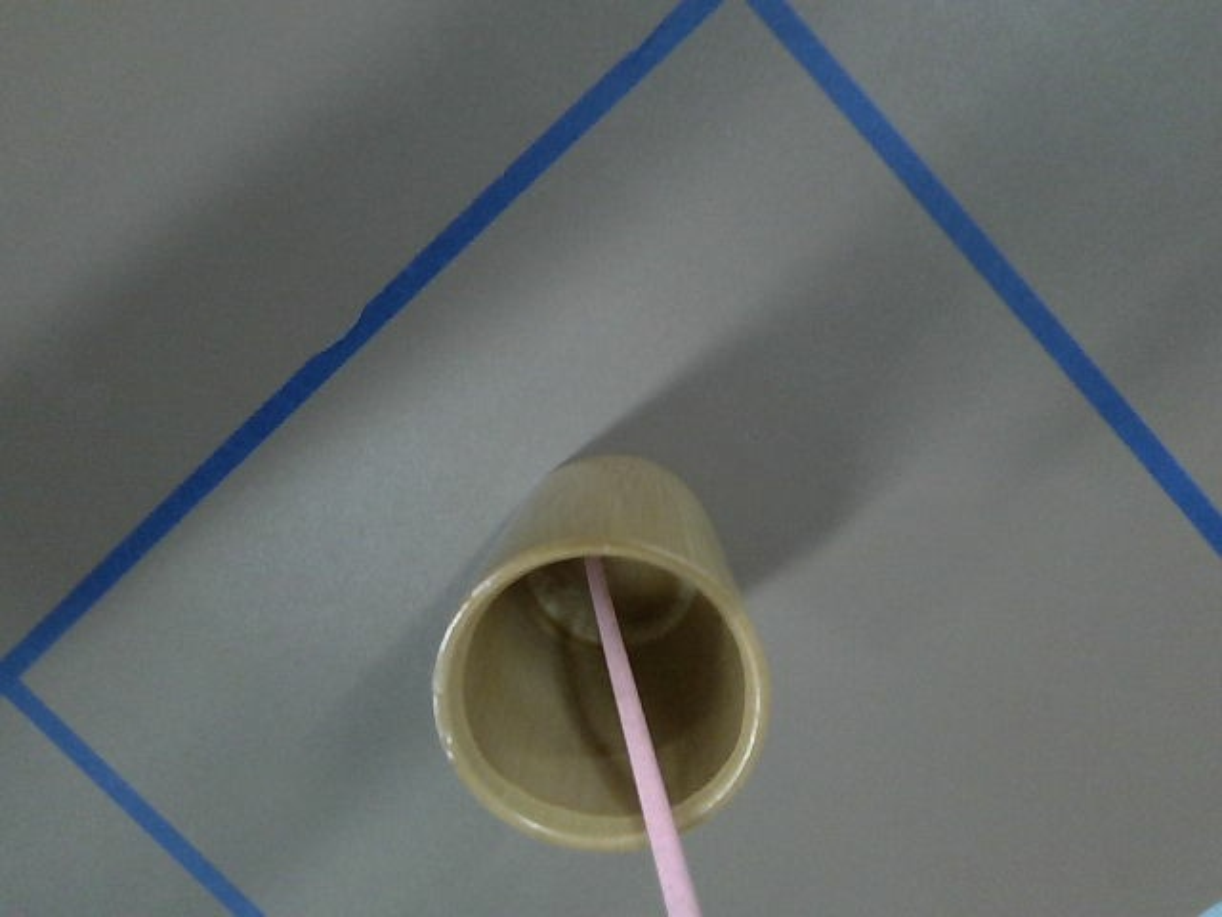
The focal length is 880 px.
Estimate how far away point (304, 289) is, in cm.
32.7
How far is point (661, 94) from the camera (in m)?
0.31
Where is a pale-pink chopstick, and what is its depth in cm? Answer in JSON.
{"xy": [655, 807], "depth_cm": 20.7}
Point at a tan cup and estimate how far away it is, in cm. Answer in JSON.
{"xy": [524, 610], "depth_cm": 32.2}
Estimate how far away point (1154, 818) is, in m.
0.35
